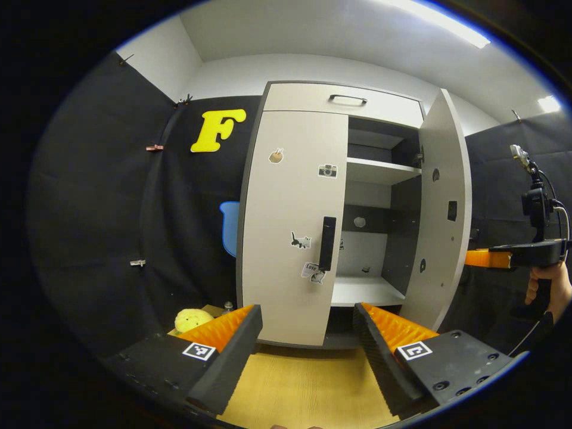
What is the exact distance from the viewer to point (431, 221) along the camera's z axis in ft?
1.208

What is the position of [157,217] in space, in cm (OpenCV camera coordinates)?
(-69.0, 1.3, 84.9)

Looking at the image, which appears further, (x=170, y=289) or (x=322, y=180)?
(x=170, y=289)

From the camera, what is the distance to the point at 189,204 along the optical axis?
0.872m

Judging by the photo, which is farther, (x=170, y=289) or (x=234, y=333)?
(x=170, y=289)

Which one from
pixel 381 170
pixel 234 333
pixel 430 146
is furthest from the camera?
pixel 381 170

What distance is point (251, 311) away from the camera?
0.437 ft

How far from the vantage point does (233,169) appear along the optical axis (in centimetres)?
87.9

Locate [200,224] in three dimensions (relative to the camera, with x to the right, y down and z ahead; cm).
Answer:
(-42.2, 5.3, 87.3)

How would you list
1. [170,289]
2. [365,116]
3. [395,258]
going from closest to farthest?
[365,116]
[395,258]
[170,289]

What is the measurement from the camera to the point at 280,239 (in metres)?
0.466

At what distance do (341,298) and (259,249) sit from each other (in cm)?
29.2

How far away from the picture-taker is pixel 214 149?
0.881 meters

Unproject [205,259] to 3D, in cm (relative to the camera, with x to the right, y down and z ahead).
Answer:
(-40.7, 25.1, 87.0)

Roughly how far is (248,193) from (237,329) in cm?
40.8

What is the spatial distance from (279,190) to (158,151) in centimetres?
85.3

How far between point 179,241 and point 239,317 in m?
0.912

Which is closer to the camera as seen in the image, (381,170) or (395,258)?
(381,170)

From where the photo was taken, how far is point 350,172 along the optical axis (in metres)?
0.585

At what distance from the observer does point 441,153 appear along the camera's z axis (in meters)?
0.311

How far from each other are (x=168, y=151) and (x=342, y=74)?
1230mm

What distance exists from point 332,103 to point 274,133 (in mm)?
205

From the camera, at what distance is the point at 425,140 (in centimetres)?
38.3
